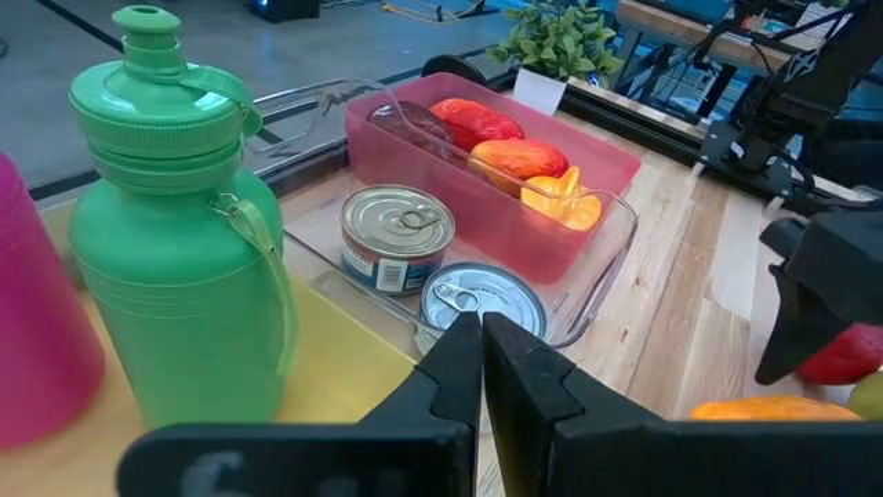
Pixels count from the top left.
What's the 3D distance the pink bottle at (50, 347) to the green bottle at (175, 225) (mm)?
They're about 112 millimeters apart.
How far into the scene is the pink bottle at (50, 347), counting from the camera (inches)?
7.9 inches or so.
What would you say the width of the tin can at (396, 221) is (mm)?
I'd estimate 81 millimeters.
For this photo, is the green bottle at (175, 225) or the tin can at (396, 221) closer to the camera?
That's the green bottle.
